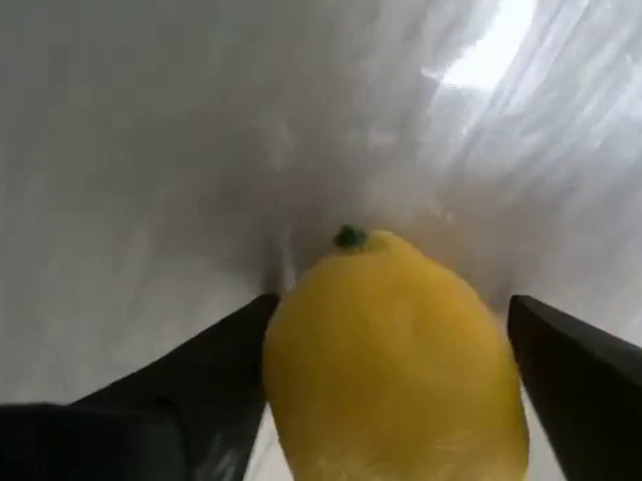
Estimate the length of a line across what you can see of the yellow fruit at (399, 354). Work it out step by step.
True size: about 4.8 cm
Edge pixels: (264, 354), (511, 354)
Size in pixels = 511 - 264 = 247 px
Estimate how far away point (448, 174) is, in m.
0.098
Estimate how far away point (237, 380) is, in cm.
7.7
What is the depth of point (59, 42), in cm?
8.2
